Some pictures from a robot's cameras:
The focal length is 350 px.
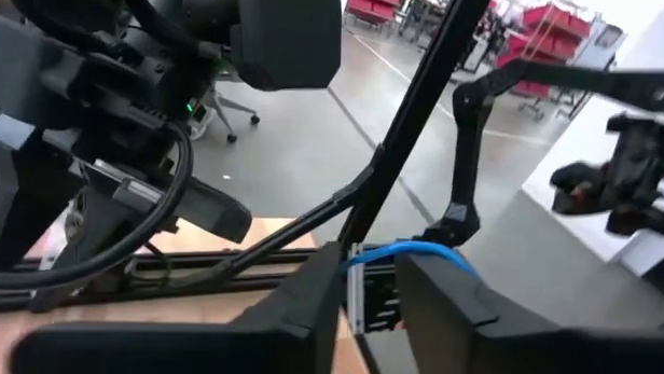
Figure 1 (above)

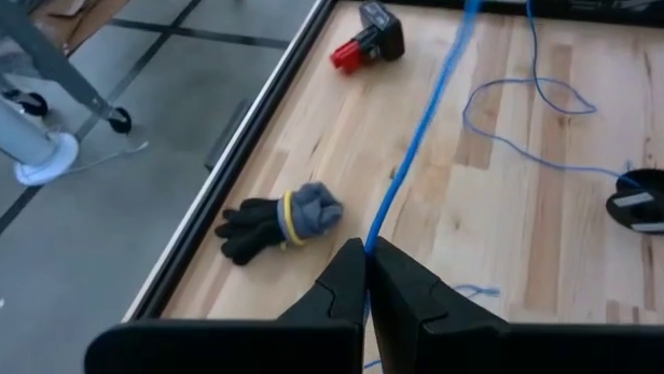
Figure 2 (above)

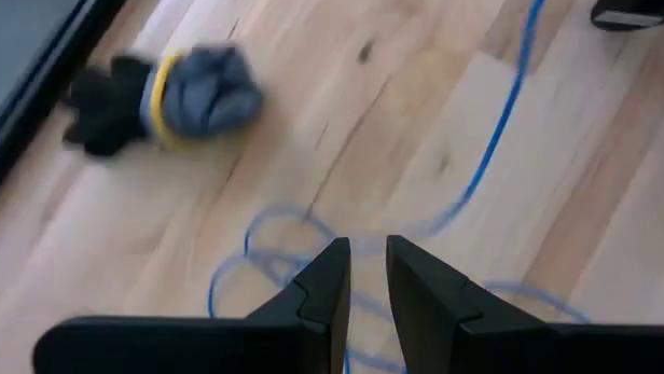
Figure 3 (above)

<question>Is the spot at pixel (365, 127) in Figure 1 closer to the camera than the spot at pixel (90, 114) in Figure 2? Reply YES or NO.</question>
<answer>NO.</answer>
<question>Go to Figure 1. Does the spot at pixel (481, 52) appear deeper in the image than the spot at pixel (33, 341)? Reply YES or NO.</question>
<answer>YES.</answer>
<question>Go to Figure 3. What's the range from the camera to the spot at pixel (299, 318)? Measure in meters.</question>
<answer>0.06 metres.</answer>
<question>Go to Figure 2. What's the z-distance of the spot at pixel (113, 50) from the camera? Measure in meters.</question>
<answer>2.07 metres.</answer>
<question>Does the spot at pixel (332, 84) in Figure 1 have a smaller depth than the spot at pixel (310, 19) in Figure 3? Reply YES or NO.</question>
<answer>NO.</answer>
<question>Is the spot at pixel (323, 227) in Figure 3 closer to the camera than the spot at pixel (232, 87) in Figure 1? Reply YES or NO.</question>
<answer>YES.</answer>
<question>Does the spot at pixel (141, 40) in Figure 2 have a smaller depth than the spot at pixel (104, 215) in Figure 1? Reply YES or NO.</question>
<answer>NO.</answer>
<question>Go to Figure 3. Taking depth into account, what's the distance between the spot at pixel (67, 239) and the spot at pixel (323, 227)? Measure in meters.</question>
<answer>0.20 metres.</answer>
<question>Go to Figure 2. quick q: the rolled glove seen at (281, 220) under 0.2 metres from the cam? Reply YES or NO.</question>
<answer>NO.</answer>
